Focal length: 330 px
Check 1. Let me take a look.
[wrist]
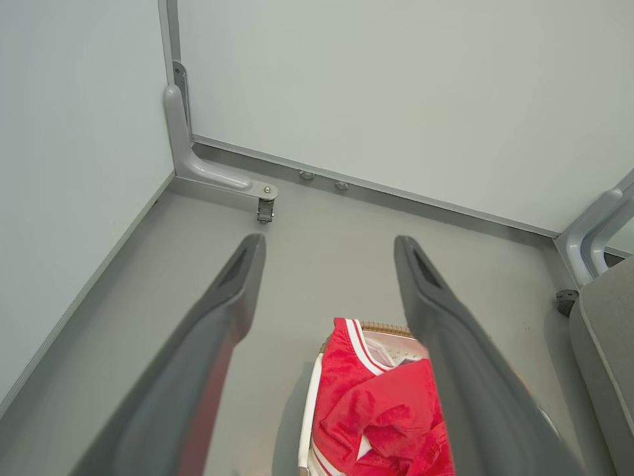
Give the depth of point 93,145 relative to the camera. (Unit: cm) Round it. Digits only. 40
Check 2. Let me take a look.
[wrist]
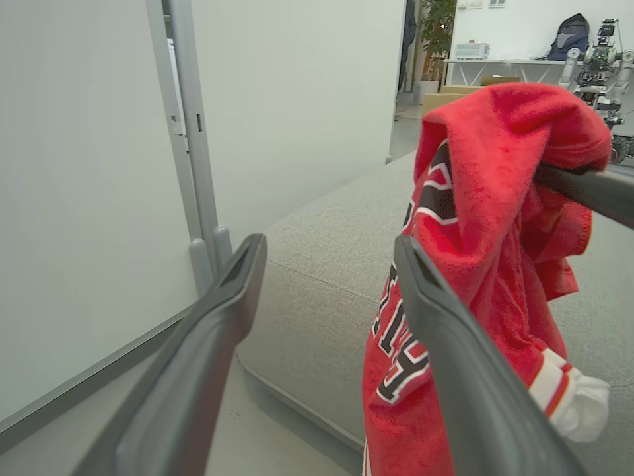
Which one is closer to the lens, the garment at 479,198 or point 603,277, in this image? garment at 479,198
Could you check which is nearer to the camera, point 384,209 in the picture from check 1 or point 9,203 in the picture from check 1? point 9,203 in the picture from check 1
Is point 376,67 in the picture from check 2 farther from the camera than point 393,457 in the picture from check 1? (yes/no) yes
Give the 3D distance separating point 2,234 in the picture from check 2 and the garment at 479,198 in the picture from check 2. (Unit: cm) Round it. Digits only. 61
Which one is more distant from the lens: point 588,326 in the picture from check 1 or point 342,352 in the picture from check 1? point 588,326 in the picture from check 1
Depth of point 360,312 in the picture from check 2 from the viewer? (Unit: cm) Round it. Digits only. 40
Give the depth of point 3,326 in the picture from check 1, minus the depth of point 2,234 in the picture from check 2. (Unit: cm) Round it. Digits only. -11
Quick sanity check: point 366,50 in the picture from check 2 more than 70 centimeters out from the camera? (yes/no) yes
